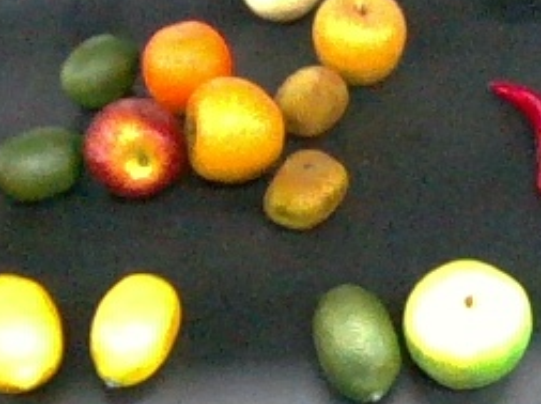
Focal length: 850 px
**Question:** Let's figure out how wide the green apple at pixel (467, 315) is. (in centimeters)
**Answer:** I'd say 8.5 centimeters.

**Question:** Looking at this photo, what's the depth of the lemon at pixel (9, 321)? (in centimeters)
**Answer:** I'd say 56.0 centimeters.

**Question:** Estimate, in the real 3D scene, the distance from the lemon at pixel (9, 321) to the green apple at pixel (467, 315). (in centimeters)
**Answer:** It comes to 29.9 centimeters.

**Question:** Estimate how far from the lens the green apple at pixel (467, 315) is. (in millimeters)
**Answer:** I'd estimate 549 millimeters.

